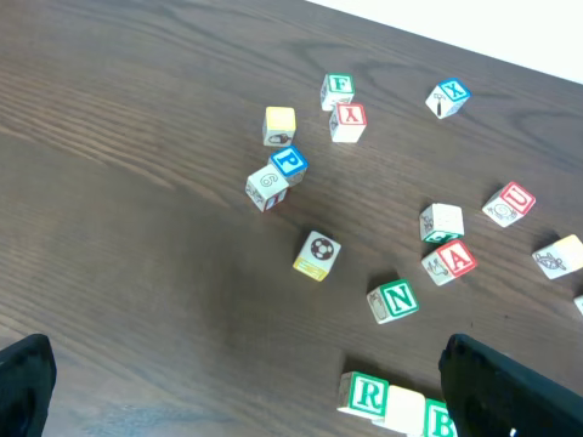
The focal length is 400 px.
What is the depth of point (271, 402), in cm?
32.6
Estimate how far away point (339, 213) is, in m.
0.410
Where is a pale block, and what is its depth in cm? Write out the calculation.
Pixel: (440, 217)
Opposite edges: (440, 204), (442, 241)
Apparent span = √((442 - 440)² + (241 - 204)²) = 37 px
Real span ≈ 3.7 cm
Depth = focal length · real span / apparent span = 400 · 3.7 / 37 = 40.0 cm
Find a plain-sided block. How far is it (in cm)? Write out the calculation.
Pixel: (564, 256)
Opposite edges: (555, 243), (570, 272)
Apparent span = √((570 - 555)² + (272 - 243)²) = 33 px
Real span ≈ 3.1 cm
Depth = focal length · real span / apparent span = 400 · 3.1 / 33 = 37.6 cm
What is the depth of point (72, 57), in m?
0.470
